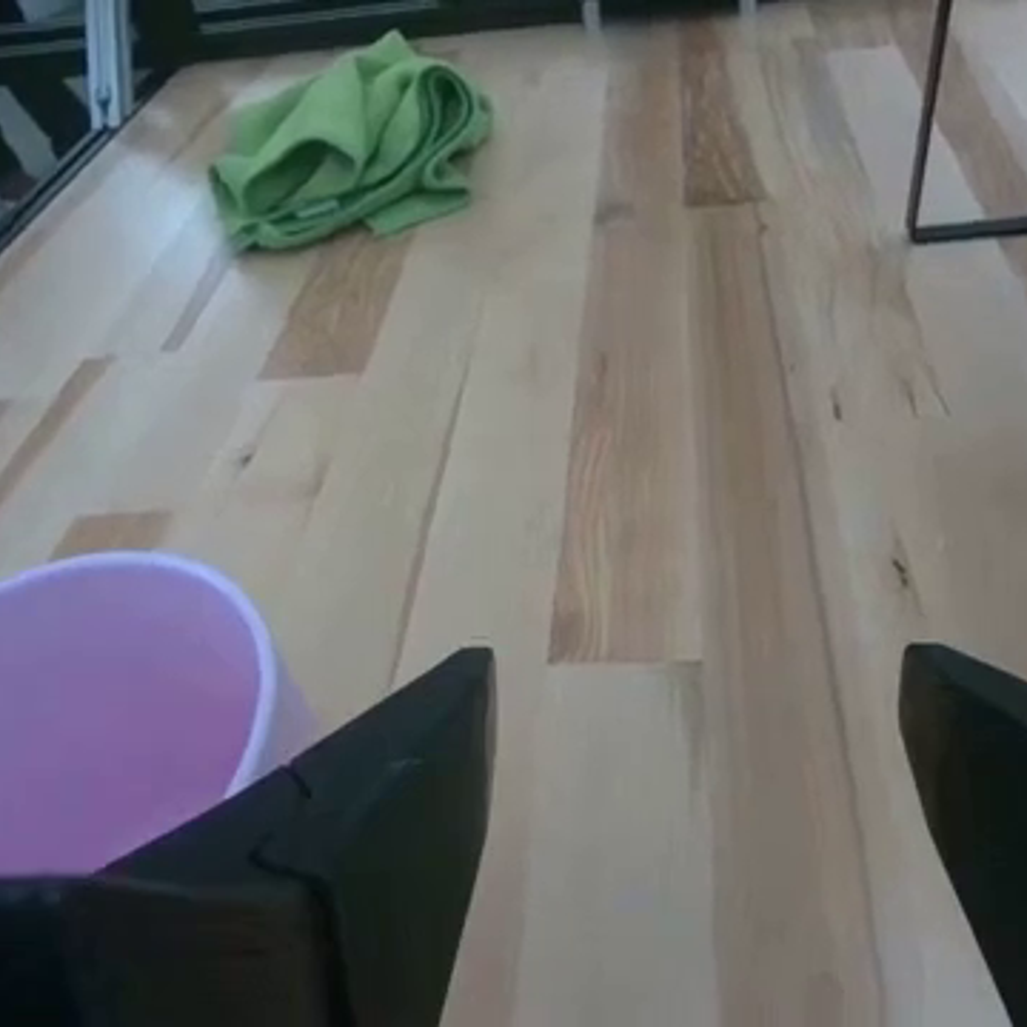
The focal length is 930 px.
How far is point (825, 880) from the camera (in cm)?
21.5
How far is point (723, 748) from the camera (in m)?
0.24
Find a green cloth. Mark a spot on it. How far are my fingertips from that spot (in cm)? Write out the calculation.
Where the fingertips would meet: at (699, 678), depth ≈ 10.9 cm
Green cloth: at (343, 146), depth ≈ 43.8 cm
Ahead = object depth - fingertip depth = 43.8 - 10.9 = 32.9 cm
Right of the fingertips ≈ -13.7 cm
Down from the fingertips ≈ -19.6 cm
Straight-line distance = √(ahead² + right² + down²) = √(32.9² + (-13.7)² + (-19.6)²) = 40.7 cm
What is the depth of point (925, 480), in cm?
30.1
